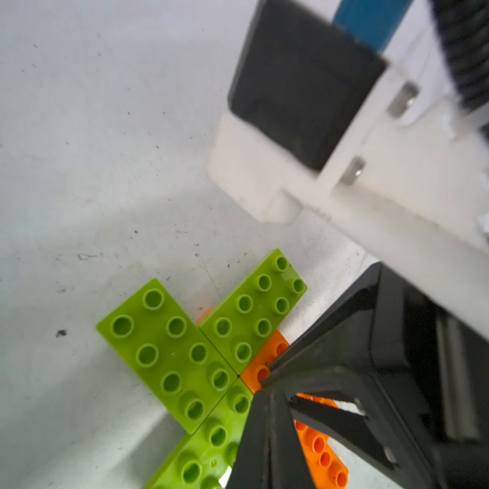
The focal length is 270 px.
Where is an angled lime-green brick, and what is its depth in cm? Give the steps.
Pixel: (155, 337)
Opposite edges: (124, 301), (215, 404)
Size in pixels = √((215 − 124)² + (404 − 301)²) = 137 px
Physical size ≈ 6.0 cm
Depth = focal length × physical size / size in pixels = 270 × 6.0 / 137 = 11.8 cm
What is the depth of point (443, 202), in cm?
6.4
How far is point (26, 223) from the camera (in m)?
0.13
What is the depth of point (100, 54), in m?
0.16
